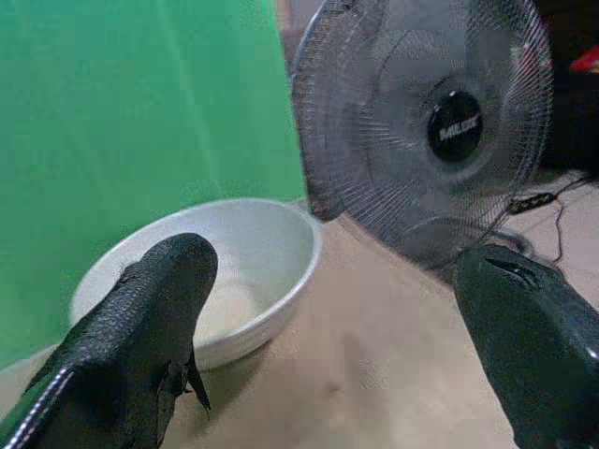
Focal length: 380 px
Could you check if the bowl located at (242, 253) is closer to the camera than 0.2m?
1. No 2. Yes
1
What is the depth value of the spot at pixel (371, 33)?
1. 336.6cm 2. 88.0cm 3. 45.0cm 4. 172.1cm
3
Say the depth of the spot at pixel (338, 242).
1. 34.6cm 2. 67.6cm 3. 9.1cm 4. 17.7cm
1
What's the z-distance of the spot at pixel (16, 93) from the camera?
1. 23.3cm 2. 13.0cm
1
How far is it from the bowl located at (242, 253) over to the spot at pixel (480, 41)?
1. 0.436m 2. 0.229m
1
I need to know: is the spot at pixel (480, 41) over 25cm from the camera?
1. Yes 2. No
1
